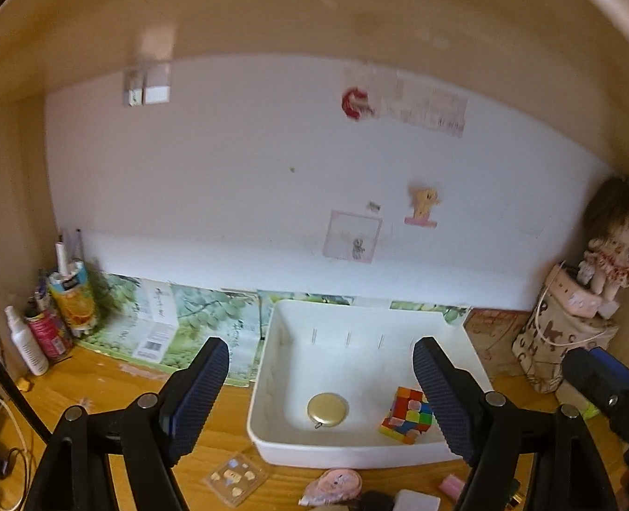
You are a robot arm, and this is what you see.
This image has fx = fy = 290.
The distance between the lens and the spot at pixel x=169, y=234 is 39 cm.
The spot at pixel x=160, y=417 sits 6 cm from the camera.
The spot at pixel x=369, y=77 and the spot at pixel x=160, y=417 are 36 cm apart.
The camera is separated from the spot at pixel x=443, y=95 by 30 cm.
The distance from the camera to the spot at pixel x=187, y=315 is 45 cm.
